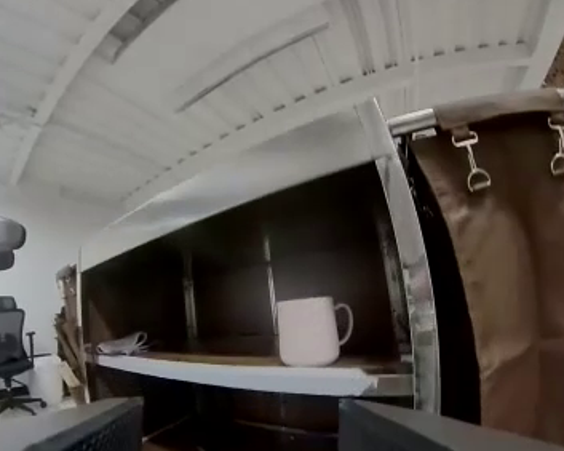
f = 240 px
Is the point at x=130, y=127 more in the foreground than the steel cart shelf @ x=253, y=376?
no
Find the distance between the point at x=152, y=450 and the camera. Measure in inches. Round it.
17 in
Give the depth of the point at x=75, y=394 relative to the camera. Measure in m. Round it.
0.43 m
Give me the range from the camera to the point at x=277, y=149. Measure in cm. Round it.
30 cm
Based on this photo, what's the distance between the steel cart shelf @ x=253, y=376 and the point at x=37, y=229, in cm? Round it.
379 cm
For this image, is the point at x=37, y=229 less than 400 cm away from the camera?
yes
